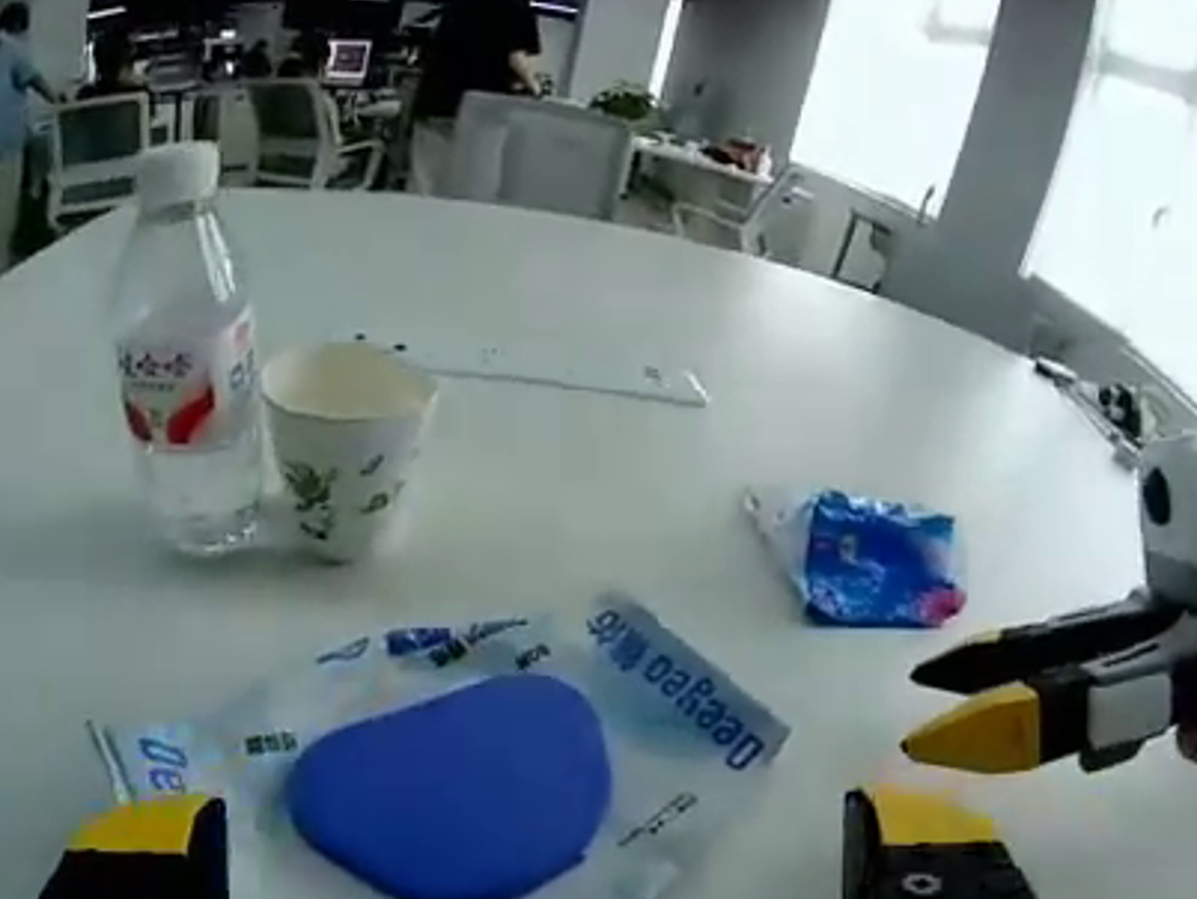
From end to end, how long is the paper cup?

I'd put the paper cup at 91 millimeters.

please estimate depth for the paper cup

It's about 249 millimeters away.

